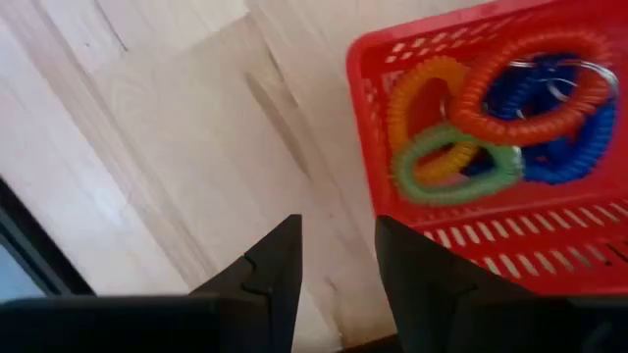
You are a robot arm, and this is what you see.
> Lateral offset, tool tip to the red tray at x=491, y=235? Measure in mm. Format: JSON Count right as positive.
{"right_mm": 80}
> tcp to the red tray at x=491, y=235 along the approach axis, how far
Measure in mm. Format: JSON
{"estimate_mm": 44}
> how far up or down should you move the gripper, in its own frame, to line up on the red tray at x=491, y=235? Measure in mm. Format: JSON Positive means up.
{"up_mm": -30}
